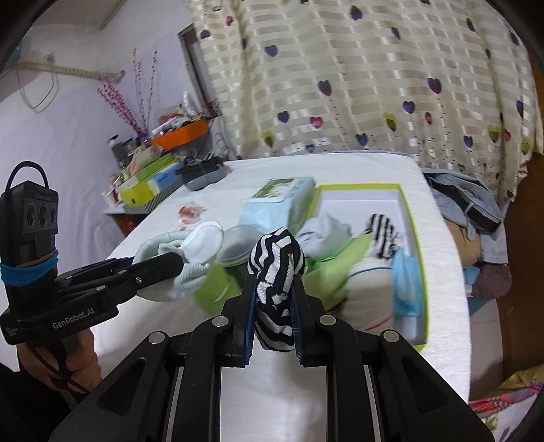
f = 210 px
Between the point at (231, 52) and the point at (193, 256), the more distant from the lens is the point at (231, 52).
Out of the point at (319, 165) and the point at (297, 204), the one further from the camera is the point at (319, 165).
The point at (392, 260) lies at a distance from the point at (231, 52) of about 82.0cm.
